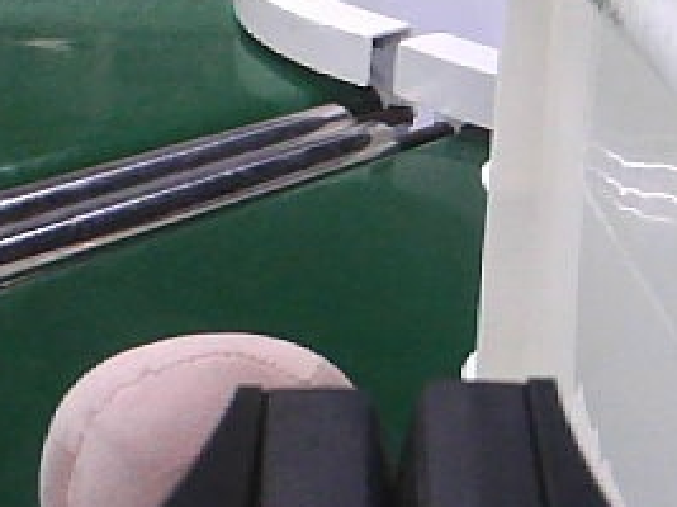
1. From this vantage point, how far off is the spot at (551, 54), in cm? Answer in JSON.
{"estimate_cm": 35.5}
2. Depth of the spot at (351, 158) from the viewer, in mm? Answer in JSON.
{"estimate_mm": 666}
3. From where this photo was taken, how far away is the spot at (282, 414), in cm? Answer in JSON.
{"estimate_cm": 10.7}
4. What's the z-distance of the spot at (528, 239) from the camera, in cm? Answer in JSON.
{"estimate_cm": 39.3}
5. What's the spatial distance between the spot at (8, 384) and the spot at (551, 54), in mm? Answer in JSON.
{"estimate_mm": 218}
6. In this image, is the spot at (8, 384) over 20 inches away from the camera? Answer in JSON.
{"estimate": false}
